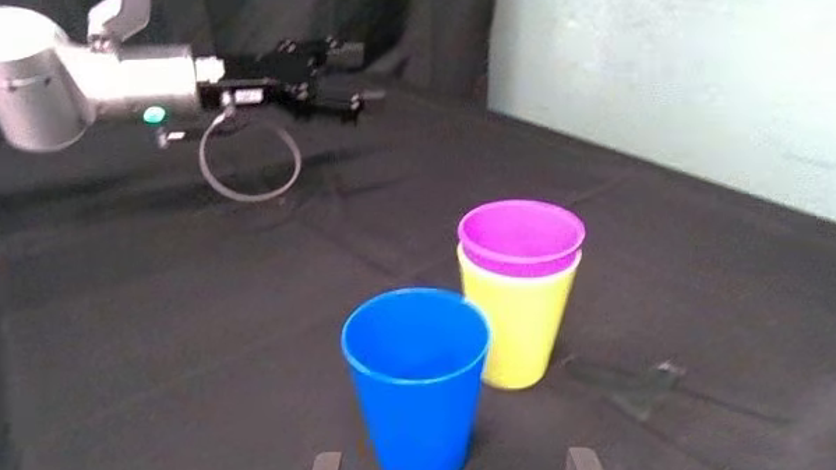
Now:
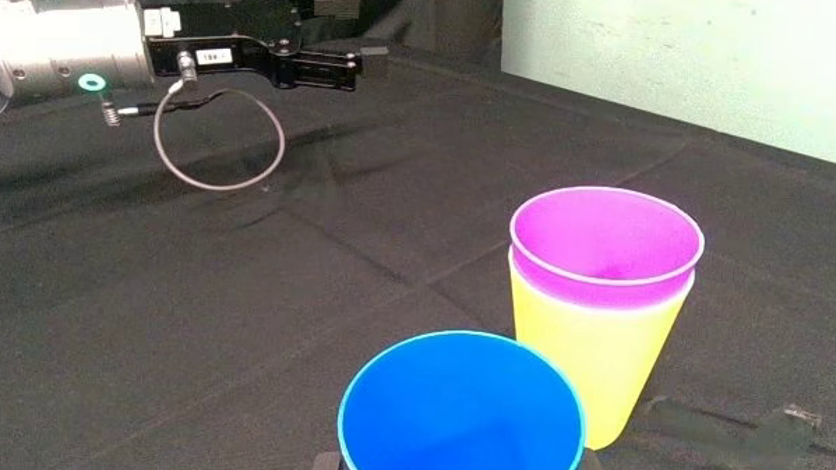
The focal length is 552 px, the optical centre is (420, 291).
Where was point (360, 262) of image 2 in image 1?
[358, 259]
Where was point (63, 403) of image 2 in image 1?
[134, 353]
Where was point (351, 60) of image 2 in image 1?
[355, 102]
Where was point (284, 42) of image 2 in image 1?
[302, 87]
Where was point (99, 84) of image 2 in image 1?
[159, 116]
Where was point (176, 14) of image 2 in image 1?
[220, 63]
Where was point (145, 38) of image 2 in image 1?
[197, 82]
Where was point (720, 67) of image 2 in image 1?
[675, 108]
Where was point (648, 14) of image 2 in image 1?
[614, 60]
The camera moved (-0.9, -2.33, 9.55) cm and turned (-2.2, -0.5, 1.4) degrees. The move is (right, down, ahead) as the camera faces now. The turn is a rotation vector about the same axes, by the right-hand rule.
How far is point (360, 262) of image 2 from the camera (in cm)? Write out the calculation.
Same point in image 1: (358, 259)
Lens distortion: small
With the camera's turn undone = (358, 259) rotated by (2.2, 0.5, -1.4) degrees = (362, 239)
Shift in y = 239 − 262 = -23 px
Pixels from centre = 239 − 291 = -52 px
Depth = (focal length × move down − pixels from centre × move ahead) ÷ shift = (552 × (-2.33) − (-52) × 9.55) ÷ (-23) = (-1286.16 − (-496.6)) ÷ (-23) = -789.56 ÷ (-23) = 34.3 cm
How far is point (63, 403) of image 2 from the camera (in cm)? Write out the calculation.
Same point in image 1: (134, 353)
Lens distortion: small
With the camera's turn undone = (134, 353) rotated by (2.2, 0.5, -1.4) degrees = (142, 338)
Shift in x = 142 − 63 = 79 px
Pixels from centre = 142 − 420 = -278 px
Depth = (focal length × move right − pixels from centre × move ahead) ÷ shift = (552 × (-0.9) − (-278) × 9.55) ÷ 79 = (-496.8 − (-2654.9)) ÷ 79 = 2158.1 ÷ 79 = 27.3 cm
